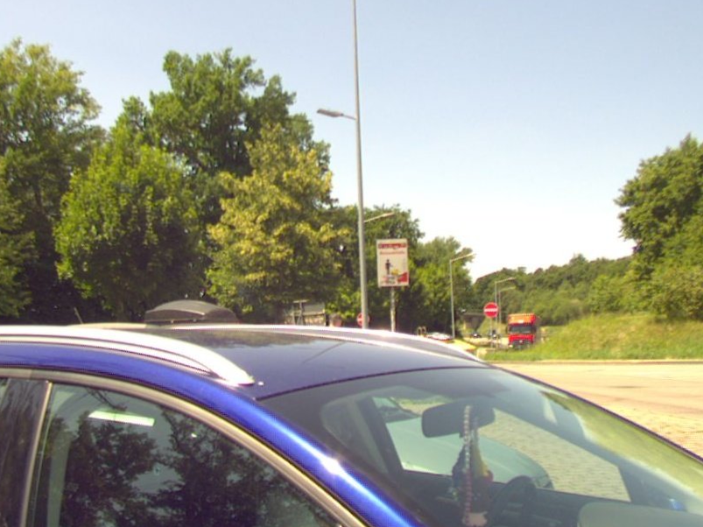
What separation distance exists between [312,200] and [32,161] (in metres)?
22.9

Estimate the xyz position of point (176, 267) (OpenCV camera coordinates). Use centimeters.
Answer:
(-754, 14, 3676)

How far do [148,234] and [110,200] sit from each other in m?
2.03

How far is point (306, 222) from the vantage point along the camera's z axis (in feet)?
81.2

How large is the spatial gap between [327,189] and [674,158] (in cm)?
3187

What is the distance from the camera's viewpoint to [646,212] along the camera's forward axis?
50081 millimetres

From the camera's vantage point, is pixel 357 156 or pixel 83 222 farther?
pixel 83 222

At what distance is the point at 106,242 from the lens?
3349 centimetres

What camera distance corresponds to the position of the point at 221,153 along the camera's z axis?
235 feet

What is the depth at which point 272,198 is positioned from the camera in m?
23.6

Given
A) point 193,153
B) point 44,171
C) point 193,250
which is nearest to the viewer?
point 193,250

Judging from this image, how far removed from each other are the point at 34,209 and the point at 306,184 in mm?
28950

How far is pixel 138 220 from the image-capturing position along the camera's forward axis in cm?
3415

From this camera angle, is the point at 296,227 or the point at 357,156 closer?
the point at 296,227

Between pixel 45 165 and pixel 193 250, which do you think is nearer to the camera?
pixel 193 250

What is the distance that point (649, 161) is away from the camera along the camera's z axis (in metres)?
53.8

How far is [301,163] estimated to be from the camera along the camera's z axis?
24.9 metres

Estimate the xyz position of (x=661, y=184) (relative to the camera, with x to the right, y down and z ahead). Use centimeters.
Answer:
(1629, -401, 5008)

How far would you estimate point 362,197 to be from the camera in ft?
90.8

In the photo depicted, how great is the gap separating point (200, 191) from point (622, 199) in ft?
104

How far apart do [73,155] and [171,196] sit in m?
16.5

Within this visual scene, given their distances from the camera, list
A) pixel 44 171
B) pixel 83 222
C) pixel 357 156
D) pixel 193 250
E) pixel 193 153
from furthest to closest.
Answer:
pixel 193 153 → pixel 44 171 → pixel 193 250 → pixel 83 222 → pixel 357 156

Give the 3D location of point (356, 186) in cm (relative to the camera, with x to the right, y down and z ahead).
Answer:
(8, -229, 2764)
